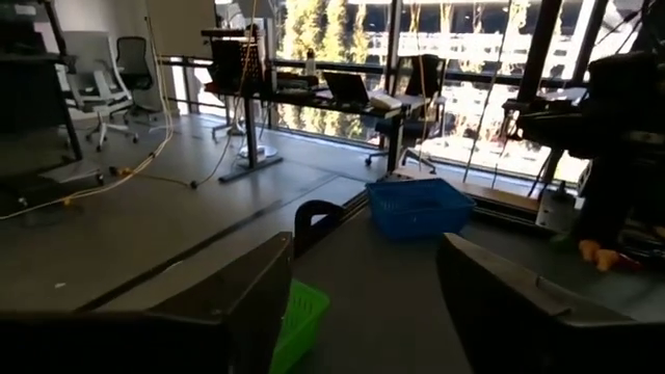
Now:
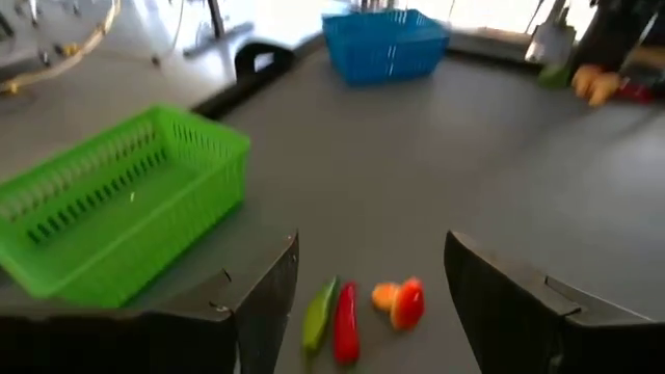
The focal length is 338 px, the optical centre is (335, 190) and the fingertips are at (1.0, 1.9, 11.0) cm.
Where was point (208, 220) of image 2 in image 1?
[288, 365]
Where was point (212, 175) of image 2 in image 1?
[299, 331]
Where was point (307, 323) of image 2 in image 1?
out of view
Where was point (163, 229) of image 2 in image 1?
out of view
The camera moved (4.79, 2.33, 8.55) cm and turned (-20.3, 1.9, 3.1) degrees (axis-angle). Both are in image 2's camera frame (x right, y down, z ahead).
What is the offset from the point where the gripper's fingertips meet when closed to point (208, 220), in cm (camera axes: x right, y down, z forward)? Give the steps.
Same point in image 1: (288, 365)
Lens distortion: small
With the camera's turn undone = (288, 365) rotated by (20.3, -1.9, -3.1) degrees = (288, 235)
Shift in x = 288 - 208 = 80 px
Pixels from centre = 288 - 335 = -47 px
Depth = (focal length * move right - pixels from centre * move ahead) / shift = (338 * 4.79 - (-47) * 8.55) / 80 = (1619.02 - (-401.85)) / 80 = 2020.87 / 80 = 25.3 cm
Right of the camera = (x - centre x) * depth / focal length = (208 - 335) * 25.3 / 338 = -9.5 cm
Down from the camera = (y - centre y) * depth / focal length = (220 - 190) * 25.3 / 338 = 2.2 cm
Offset = (right, down, depth) - fingertips = (-9.5, 2.2, 25.3) - (1.0, 1.9, 11.0) = (-10.5, 0.3, 14.3) cm
Between the fingers? no
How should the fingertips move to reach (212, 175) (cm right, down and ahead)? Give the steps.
Same point in image 1: (299, 331)
Lens distortion: small
With the camera's turn undone = (299, 331) rotated by (20.3, -1.9, -3.1) degrees = (295, 206)
Shift in x = 295 - 212 = 83 px
Pixels from centre = 295 - 335 = -40 px
Depth = (focal length * move right - pixels from centre * move ahead) / shift = (338 * 4.79 - (-40) * 8.55) / 83 = (1619.02 - (-342)) / 83 = 1961.02 / 83 = 23.6 cm
Right of the camera = (x - centre x) * depth / focal length = (212 - 335) * 23.6 / 338 = -8.6 cm
Down from the camera = (y - centre y) * depth / focal length = (175 - 190) * 23.6 / 338 = -1.0 cm
Offset = (right, down, depth) - fingertips = (-8.6, -1.0, 23.6) - (1.0, 1.9, 11.0) = (-9.6, -2.9, 12.6) cm
Between the fingers? no
